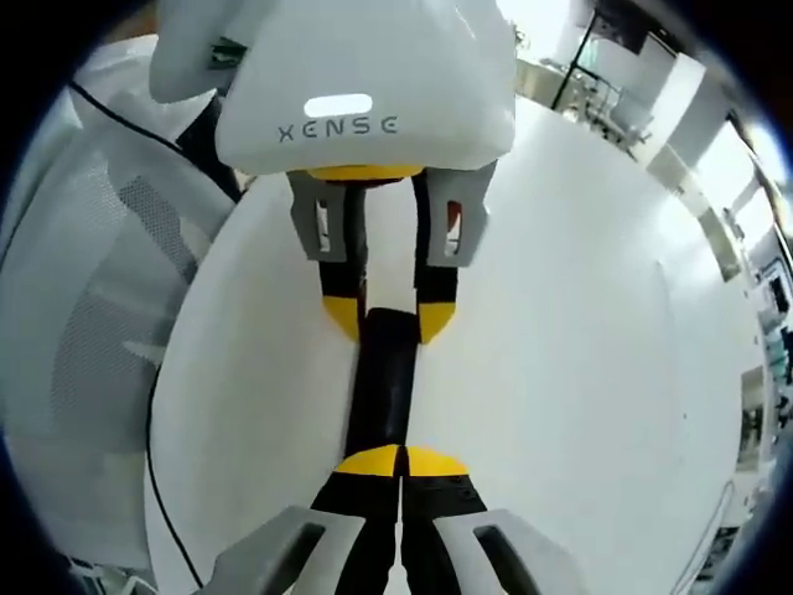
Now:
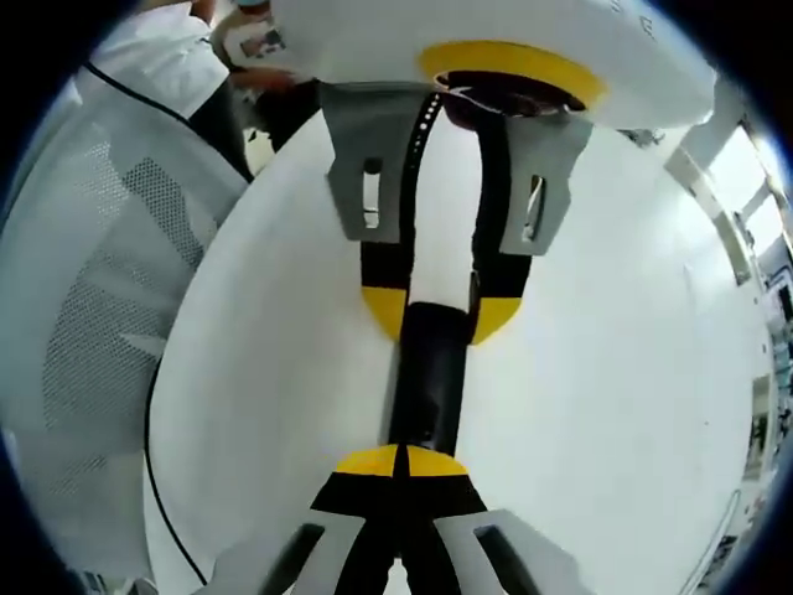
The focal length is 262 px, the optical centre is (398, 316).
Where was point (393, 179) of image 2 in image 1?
[330, 217]
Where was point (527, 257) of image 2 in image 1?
[453, 268]
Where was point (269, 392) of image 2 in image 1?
[253, 390]
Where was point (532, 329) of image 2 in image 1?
[480, 329]
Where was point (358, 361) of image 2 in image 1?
[324, 361]
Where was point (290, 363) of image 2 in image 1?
[269, 365]
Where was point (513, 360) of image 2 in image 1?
[462, 358]
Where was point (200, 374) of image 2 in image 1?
[195, 377]
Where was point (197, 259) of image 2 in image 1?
[189, 277]
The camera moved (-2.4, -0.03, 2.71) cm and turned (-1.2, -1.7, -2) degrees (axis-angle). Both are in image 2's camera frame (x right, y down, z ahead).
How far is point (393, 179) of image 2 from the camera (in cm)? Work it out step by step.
Match in image 1: (330, 217)
Lens distortion: too large to triangulate
Depth ≈ 8.2 cm
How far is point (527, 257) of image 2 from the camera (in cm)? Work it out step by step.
Match in image 1: (453, 268)
Lens distortion: too large to triangulate
Depth ≈ 9.8 cm
